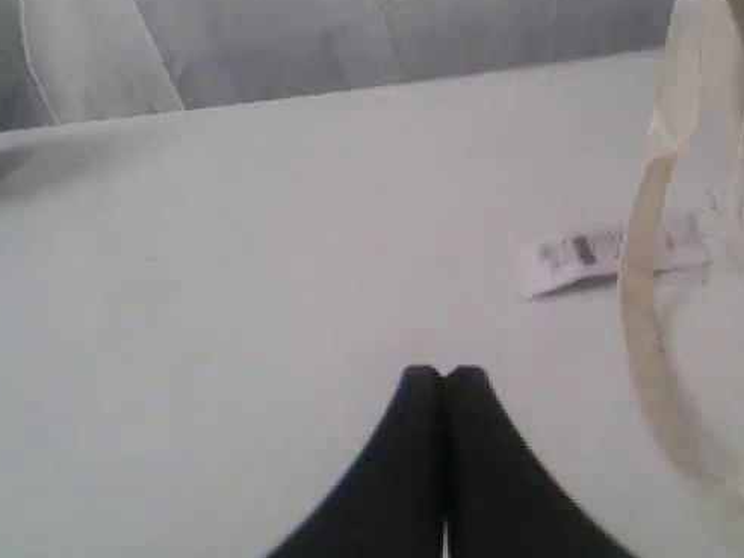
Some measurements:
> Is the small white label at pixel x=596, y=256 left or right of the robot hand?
right
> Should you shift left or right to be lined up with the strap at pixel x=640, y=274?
right
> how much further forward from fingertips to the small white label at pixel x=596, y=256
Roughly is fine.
11 inches
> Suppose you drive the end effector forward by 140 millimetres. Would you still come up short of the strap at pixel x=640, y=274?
yes
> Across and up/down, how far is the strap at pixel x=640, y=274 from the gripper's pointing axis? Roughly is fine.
right by 4 inches and down by 4 inches
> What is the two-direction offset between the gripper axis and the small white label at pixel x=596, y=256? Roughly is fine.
right by 4 inches and down by 4 inches
